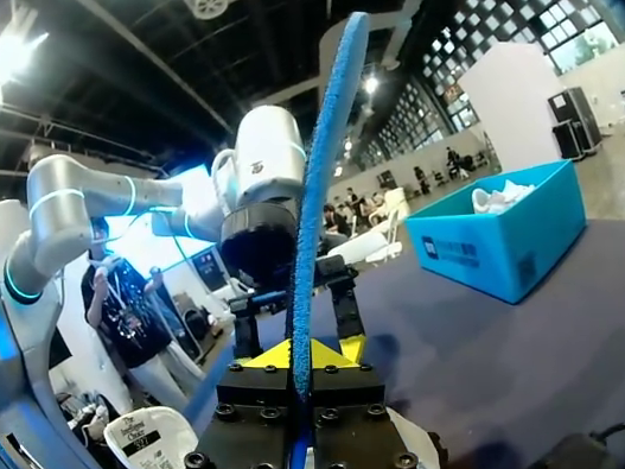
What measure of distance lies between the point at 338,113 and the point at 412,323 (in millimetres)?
418

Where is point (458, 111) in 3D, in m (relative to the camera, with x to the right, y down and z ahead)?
(4.058, -3.473, 5.465)

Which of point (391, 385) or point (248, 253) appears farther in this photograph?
point (391, 385)

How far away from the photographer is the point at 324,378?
76mm

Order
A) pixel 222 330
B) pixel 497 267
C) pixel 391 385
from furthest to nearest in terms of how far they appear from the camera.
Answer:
pixel 222 330 > pixel 497 267 > pixel 391 385

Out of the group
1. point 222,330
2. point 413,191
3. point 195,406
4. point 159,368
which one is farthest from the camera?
point 413,191

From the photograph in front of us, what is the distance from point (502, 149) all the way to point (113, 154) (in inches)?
361.29

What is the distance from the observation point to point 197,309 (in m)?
3.494

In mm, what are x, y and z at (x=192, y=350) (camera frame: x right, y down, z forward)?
(-1534, 1479, 2688)

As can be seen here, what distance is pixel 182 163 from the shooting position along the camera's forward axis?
5.956 m

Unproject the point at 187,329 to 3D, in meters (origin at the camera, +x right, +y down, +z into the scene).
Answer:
(-1.617, 1.221, 2.790)

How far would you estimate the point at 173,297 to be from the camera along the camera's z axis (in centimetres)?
309.5

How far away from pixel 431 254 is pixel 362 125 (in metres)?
7.896

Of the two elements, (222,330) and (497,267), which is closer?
(497,267)

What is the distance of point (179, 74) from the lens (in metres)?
3.812

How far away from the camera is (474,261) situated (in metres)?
0.357

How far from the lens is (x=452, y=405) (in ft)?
0.616

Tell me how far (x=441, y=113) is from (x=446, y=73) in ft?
4.208

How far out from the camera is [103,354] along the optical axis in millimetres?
1907

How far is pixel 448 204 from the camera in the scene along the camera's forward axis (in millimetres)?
621

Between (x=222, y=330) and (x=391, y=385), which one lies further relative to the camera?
(x=222, y=330)

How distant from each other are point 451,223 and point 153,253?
1925mm

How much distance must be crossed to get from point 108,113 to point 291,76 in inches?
171.74
